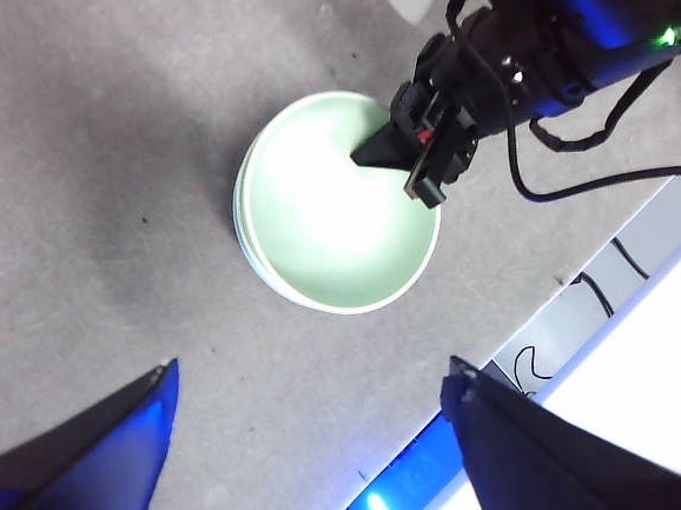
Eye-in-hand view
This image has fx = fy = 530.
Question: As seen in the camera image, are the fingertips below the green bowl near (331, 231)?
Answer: Yes.

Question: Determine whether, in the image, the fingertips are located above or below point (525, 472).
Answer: The fingertips appear above point (525, 472) in the image.

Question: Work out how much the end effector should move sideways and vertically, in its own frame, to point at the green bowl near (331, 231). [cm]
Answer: The gripper should go 1.4 cm to the right and 4.2 cm down.

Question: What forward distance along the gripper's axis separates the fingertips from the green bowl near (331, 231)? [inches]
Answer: Close to 10.5 in.

